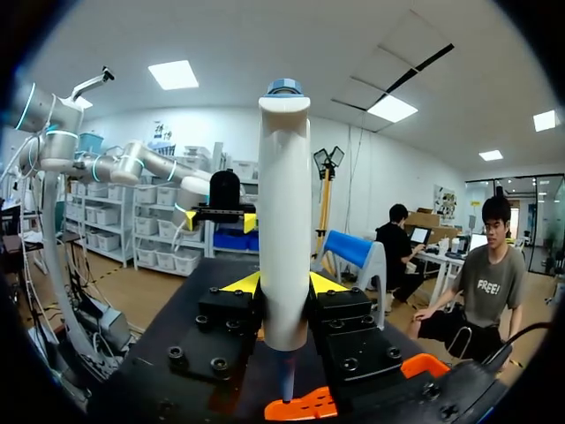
Figure out whether the spot at column 194, row 132 or the pipette at pixel column 284, row 222 is nearer the camera. Answer in a sentence.
Checking the pipette at pixel column 284, row 222 against the spot at column 194, row 132, the one with less depth is the pipette at pixel column 284, row 222.
What is the Euclidean distance between the spot at column 255, row 88 and the pipette at pixel column 284, row 222, in cm? Answer in a sentence.
The distance from the spot at column 255, row 88 to the pipette at pixel column 284, row 222 is 265 cm.
How far does the spot at column 320, row 80 lie from the point of view of this shot, in cm? Answer in a sentence.
From where the picture was taken, the spot at column 320, row 80 is about 187 cm away.
